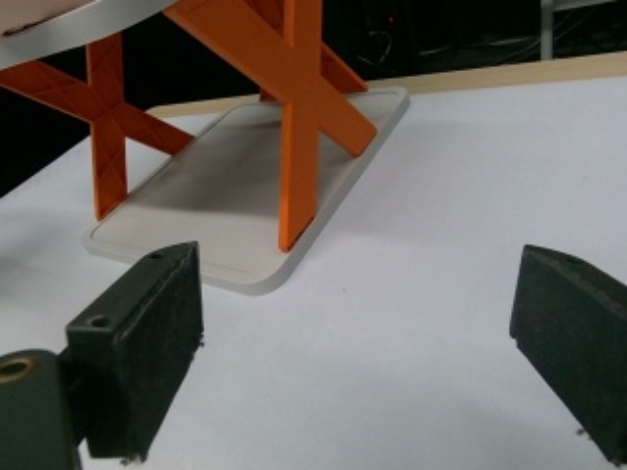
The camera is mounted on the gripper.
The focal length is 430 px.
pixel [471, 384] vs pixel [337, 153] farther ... Pixel [337, 153]
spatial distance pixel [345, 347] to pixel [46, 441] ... 7.3 inches
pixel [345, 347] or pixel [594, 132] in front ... Pixel [345, 347]
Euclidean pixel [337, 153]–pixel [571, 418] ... 9.9 inches
